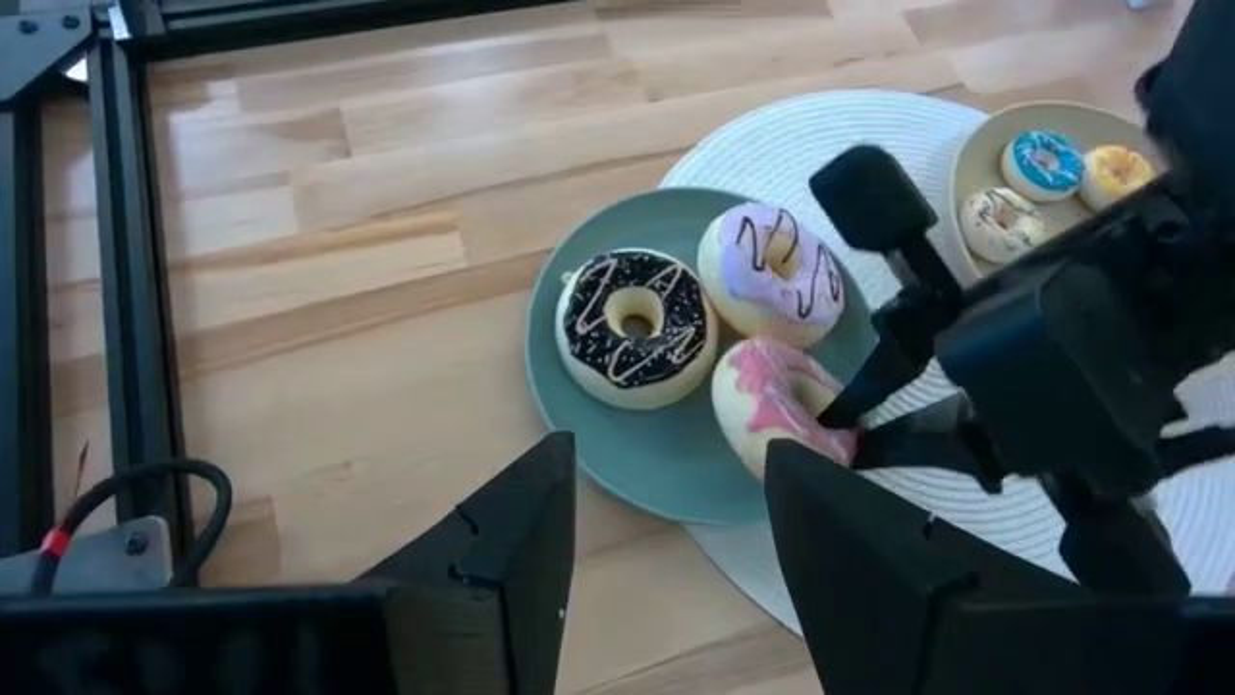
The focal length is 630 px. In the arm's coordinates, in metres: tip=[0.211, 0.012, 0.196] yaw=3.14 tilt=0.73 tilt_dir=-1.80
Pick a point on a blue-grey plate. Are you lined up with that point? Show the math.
Blue-grey plate: at (581, 414)
Where the gripper would land if lowered straight down: (562, 540)
Gap right in the picture ≈ 0.007 m
Gap up in the picture ≈ 0.060 m
Picture right, in the arm's axes = (cos(yaw), sin(yaw)) = (cos(3.14), sin(3.14)) = (-1.000, 0.002)
Picture up, in the arm's axes = (-sin(yaw), cos(yaw)) = (-0.002, -1.000)
Move = gap right × picture right + gap up × picture up = 0.007 × (-1.000, 0.002) + 0.060 × (-0.002, -1.000) = (-0.007, -0.060) m
Target = tip + move = (0.211, 0.012) + (-0.007, -0.060) = (0.204, -0.048) m
Length of the move = √((-0.007)² + (-0.060)²) = 0.060 m
Lined up (within 0.02 m)? 0.060 ≥ 0.02, so no
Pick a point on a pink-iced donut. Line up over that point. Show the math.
Pink-iced donut: at (772, 398)
Where the gripper would land if lowered straight down: (562, 540)
Gap right in the picture ≈ 0.078 m
Gap up in the picture ≈ 0.052 m
Picture right, in the arm's axes = (cos(yaw), sin(yaw)) = (cos(3.14), sin(3.14)) = (-1.000, 0.002)
Picture up, in the arm's axes = (-sin(yaw), cos(yaw)) = (-0.002, -1.000)
Move = gap right × picture right + gap up × picture up = 0.078 × (-1.000, 0.002) + 0.052 × (-0.002, -1.000) = (-0.078, -0.052) m
Target = tip + move = (0.211, 0.012) + (-0.078, -0.052) = (0.133, -0.040) m
Length of the move = √((-0.078)² + (-0.052)²) = 0.094 m
Lined up before moving (within 0.02 m)? 0.094 ≥ 0.02, so no
